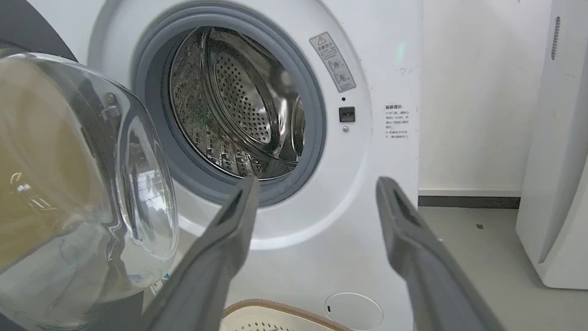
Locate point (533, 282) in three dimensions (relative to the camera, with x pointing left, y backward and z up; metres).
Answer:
(-0.568, -0.650, -0.277)

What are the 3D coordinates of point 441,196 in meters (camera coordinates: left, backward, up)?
(-0.484, -0.945, -0.102)

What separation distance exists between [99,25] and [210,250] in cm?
53.7

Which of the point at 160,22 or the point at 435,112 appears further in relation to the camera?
the point at 435,112

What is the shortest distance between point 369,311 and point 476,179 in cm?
59.0

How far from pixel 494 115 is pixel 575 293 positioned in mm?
477

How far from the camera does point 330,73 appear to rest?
15.88 inches

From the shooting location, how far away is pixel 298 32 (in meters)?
0.395

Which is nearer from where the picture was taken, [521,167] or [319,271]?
[319,271]

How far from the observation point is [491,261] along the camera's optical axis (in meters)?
0.733

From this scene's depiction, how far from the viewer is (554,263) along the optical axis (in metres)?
0.586

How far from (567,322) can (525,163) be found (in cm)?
44.4

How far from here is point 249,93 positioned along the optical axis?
86.8 cm

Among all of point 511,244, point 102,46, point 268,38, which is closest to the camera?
point 268,38

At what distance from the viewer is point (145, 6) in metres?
0.447

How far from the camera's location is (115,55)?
0.497 metres

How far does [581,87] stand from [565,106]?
2.18 inches

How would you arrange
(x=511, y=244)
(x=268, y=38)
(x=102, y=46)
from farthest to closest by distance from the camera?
(x=511, y=244) → (x=102, y=46) → (x=268, y=38)

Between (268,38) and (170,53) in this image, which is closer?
(268,38)

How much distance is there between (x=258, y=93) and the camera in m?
0.860

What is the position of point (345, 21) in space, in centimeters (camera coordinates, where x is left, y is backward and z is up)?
(-6.2, -35.4, 17.4)

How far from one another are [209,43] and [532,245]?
98.7 centimetres

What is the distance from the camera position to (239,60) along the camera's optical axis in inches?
32.99
